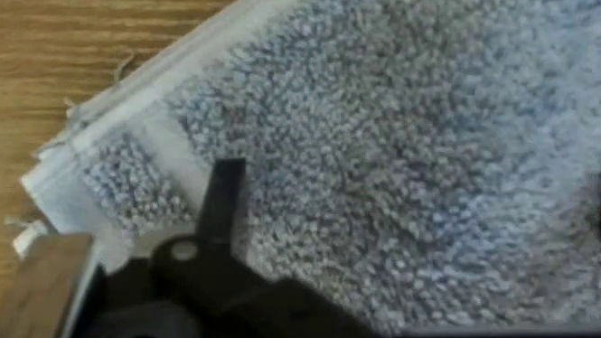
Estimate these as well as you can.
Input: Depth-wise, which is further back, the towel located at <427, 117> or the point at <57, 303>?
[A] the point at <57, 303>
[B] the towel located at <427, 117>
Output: [B]
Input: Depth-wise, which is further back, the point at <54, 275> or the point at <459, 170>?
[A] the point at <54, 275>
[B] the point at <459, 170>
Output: [B]
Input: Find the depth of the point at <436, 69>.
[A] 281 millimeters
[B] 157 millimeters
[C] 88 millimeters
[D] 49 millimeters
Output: [B]
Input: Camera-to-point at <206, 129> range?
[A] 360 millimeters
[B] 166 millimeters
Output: [B]
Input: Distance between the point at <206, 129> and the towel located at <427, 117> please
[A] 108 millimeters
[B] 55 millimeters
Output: [B]
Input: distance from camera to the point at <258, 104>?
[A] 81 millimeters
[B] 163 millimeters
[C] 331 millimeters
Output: [B]
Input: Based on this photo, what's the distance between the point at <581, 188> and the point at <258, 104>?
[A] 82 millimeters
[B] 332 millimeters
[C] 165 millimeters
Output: [A]
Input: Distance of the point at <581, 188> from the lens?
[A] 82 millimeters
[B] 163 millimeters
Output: [B]
